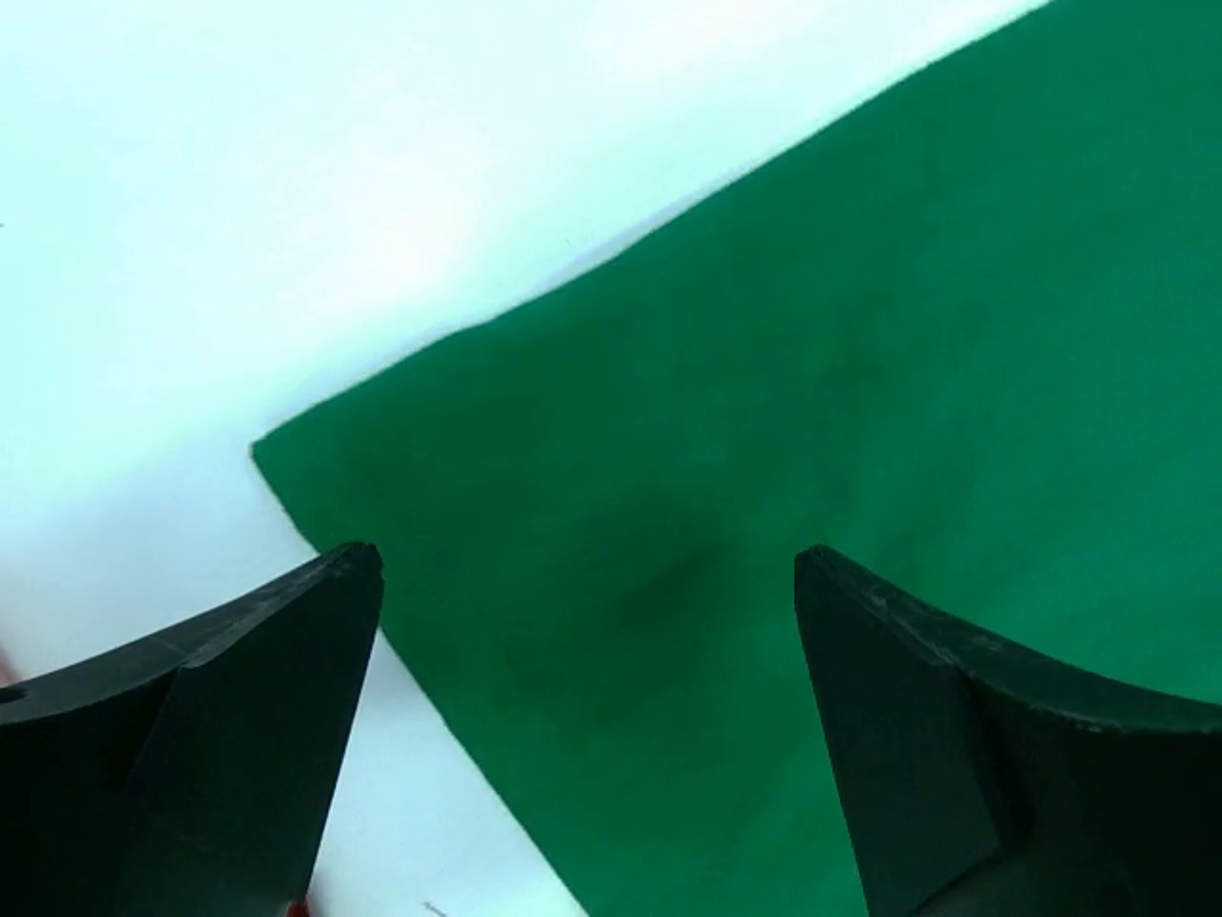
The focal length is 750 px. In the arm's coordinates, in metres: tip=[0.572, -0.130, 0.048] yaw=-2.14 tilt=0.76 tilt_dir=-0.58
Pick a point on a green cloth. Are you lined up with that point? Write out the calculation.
Green cloth: pixel (923, 352)
Spot straight below the gripper: (590, 525)
Gap right in the image: about 0.075 m
Gap up in the image: about 0.039 m
Image right, in the arm's axes = (cos(yaw), sin(yaw)) = (cos(-2.14), sin(-2.14)) = (-0.539, -0.842)
Image up, in the arm's axes = (-sin(yaw), cos(yaw)) = (0.842, -0.539)
Move = gap right * image right + gap up * image up = 0.075 * (-0.539, -0.842) + 0.039 * (0.842, -0.539) = (-0.008, -0.084) m
New position = tip + move = (0.572, -0.130) + (-0.008, -0.084) = (0.564, -0.214) m
Length of the move = sqrt((-0.008)^2 + (-0.084)^2) = 0.084 m
Lined up (within 0.02 m)? 0.084 >= 0.02, so no
